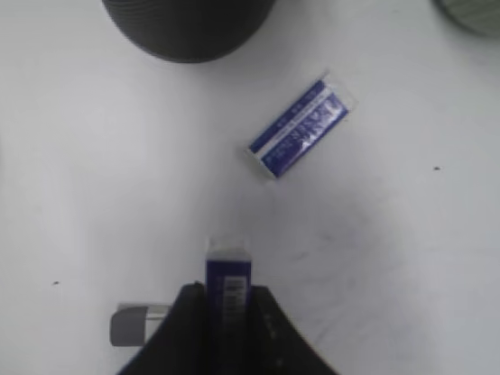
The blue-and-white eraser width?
Maybe 19 millimetres.
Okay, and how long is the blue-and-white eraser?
49 millimetres end to end.
